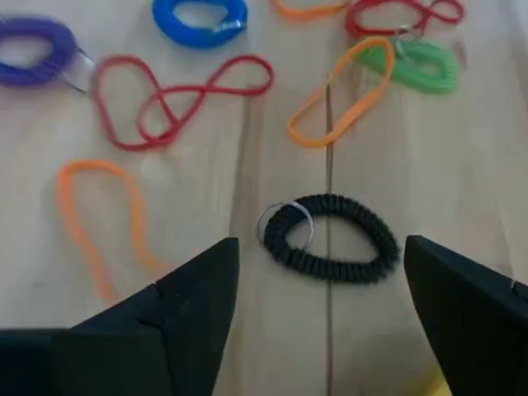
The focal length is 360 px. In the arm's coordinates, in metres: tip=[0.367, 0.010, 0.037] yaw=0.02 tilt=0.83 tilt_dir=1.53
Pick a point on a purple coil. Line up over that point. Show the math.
Purple coil: at (15, 51)
Where the gripper would land: (314, 290)
Gap right in the picture ≈ -0.153 m
Gap up in the picture ≈ 0.116 m
Picture right, in the arm's axes = (cos(yaw), sin(yaw)) = (cos(0.02), sin(0.02)) = (1.000, 0.020)
Picture up, in the arm's axes = (-sin(yaw), cos(yaw)) = (-0.020, 1.000)
Move = gap right × picture right + gap up × picture up = -0.153 × (1.000, 0.020) + 0.116 × (-0.020, 1.000) = (-0.155, 0.113) m
Target = tip + move = (0.367, 0.010) + (-0.155, 0.113) = (0.212, 0.123) m
Length of the move = √((-0.155)² + 0.113²) = 0.192 m
Lined up before the move (within 0.02 m)? 0.192 ≥ 0.02, so no
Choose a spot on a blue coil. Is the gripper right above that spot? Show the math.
Blue coil: at (200, 19)
Where the gripper would land: (314, 290)
Gap right in the picture ≈ -0.063 m
Gap up in the picture ≈ 0.151 m
Picture right, in the arm's axes = (cos(yaw), sin(yaw)) = (cos(0.02), sin(0.02)) = (1.000, 0.020)
Picture up, in the arm's axes = (-sin(yaw), cos(yaw)) = (-0.020, 1.000)
Move = gap right × picture right + gap up × picture up = -0.063 × (1.000, 0.020) + 0.151 × (-0.020, 1.000) = (-0.066, 0.150) m
Target = tip + move = (0.367, 0.010) + (-0.066, 0.150) = (0.301, 0.160) m
Length of the move = √((-0.066)² + 0.150²) = 0.164 m
Lined up (within 0.02 m)? 0.164 ≥ 0.02, so no
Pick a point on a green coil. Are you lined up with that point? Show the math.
Green coil: at (425, 66)
Where the gripper would land: (314, 290)
Gap right in the picture ≈ 0.068 m
Gap up in the picture ≈ 0.130 m
Picture right, in the arm's axes = (cos(yaw), sin(yaw)) = (cos(0.02), sin(0.02)) = (1.000, 0.020)
Picture up, in the arm's axes = (-sin(yaw), cos(yaw)) = (-0.020, 1.000)
Move = gap right × picture right + gap up × picture up = 0.068 × (1.000, 0.020) + 0.130 × (-0.020, 1.000) = (0.065, 0.131) m
Target = tip + move = (0.367, 0.010) + (0.065, 0.131) = (0.432, 0.141) m
Length of the move = √(0.065² + 0.131²) = 0.146 m
Lined up (within 0.02 m)? 0.146 ≥ 0.02, so no
